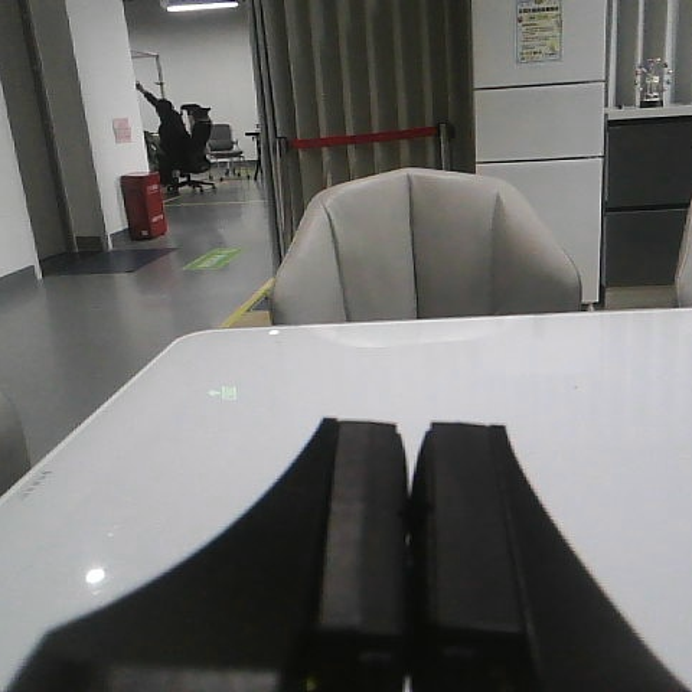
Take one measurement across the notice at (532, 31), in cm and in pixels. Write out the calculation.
Real size ≈ 19.9 cm
Opposite edges: (516, 31), (562, 31)
Size in the image = 562 - 516 = 46 px
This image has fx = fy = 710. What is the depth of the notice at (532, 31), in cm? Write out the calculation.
Depth = focal length · real size / size in the image = 710 · 19.9 / 46 = 307.2 cm
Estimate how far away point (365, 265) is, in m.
1.178
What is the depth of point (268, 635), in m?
0.066
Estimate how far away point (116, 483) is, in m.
0.556
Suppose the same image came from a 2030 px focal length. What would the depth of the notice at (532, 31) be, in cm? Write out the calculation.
Depth = focal length · real size / size in the image = 2030 · 19.9 / 46 = 878.2 cm
